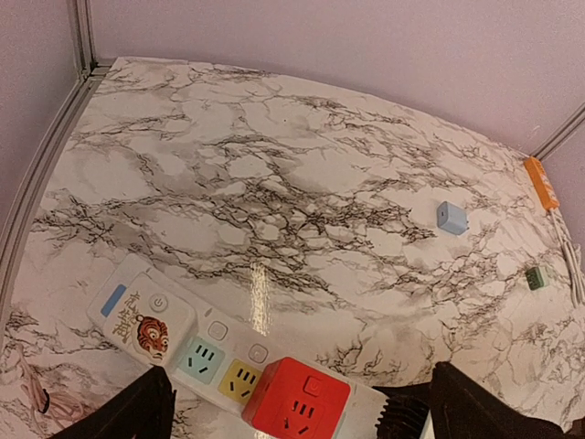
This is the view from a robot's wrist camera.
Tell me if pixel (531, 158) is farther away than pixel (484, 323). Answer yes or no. yes
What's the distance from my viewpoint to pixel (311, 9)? Pixel (311, 9) sits about 17 inches away.
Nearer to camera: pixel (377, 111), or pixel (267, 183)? Pixel (267, 183).
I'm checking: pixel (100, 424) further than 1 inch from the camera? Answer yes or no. yes
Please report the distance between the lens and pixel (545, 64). Estimated at 19 inches.
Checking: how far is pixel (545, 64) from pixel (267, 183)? 28 inches or so.
